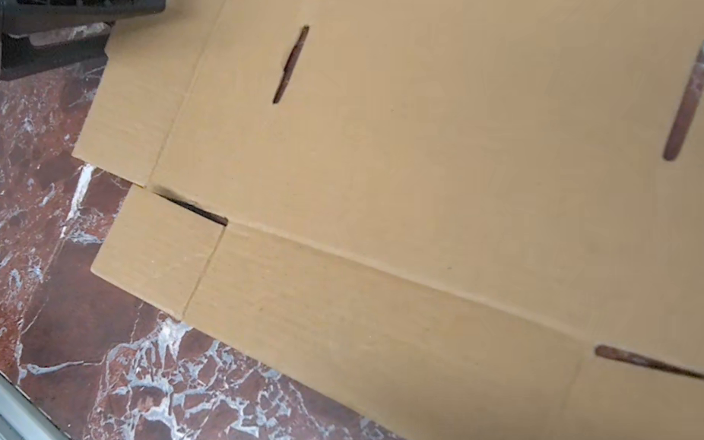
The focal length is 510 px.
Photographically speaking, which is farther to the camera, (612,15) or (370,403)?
(612,15)

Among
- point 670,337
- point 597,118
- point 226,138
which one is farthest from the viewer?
point 226,138

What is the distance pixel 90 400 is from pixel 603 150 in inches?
9.07

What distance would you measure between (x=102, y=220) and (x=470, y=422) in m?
0.206

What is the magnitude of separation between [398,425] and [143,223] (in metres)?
0.151

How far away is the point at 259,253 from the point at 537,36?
5.04 inches

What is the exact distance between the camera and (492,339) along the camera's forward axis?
0.591 ft

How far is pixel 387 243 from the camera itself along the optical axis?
0.202 m

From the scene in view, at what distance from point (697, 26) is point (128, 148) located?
0.239 metres

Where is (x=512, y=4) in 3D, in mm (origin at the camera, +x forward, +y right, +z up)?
(221, 56, 75)

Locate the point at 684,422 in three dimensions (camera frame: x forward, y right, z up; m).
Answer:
(0.159, 0.085, -0.051)

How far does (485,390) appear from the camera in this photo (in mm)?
175

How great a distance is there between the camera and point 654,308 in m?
0.170

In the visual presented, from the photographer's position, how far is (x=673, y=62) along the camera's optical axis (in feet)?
0.639

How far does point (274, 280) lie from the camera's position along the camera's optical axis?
0.212 metres

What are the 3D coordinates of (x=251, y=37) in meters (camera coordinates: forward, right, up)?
(0.266, -0.054, 0.087)

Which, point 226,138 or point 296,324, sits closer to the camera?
point 296,324

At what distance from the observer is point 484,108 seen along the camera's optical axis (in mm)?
210

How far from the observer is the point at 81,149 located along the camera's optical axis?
28.2cm

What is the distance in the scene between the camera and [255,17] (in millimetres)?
270

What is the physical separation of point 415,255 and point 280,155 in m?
0.076

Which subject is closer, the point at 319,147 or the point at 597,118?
the point at 597,118

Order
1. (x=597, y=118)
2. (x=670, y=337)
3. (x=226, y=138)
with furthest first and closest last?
(x=226, y=138) > (x=597, y=118) > (x=670, y=337)
